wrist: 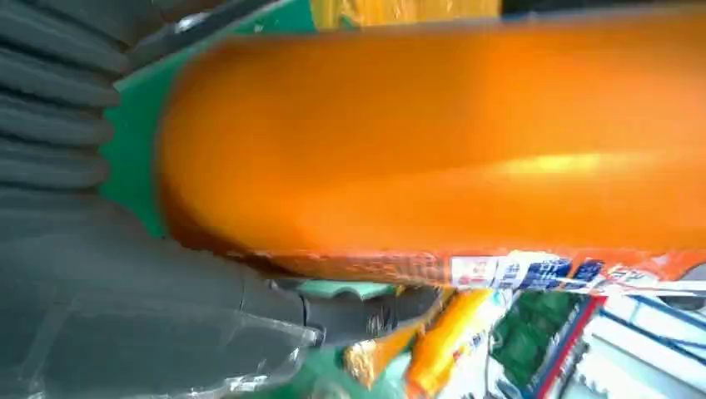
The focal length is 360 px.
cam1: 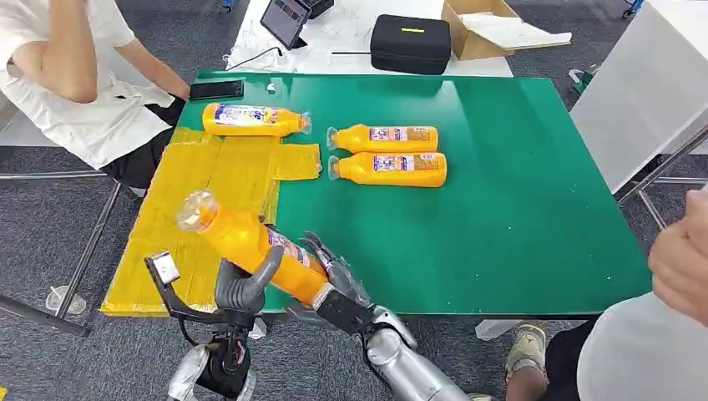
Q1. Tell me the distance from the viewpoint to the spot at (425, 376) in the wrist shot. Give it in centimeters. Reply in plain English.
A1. 50.6 centimetres, roughly.

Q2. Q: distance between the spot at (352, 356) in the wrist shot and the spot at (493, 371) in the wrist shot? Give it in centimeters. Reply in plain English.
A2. roughly 56.1 centimetres

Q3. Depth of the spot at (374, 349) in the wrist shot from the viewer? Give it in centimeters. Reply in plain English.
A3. I'd say 46.3 centimetres.

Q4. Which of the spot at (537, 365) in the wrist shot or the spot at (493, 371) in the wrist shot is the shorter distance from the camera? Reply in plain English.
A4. The spot at (493, 371) in the wrist shot sits closer.

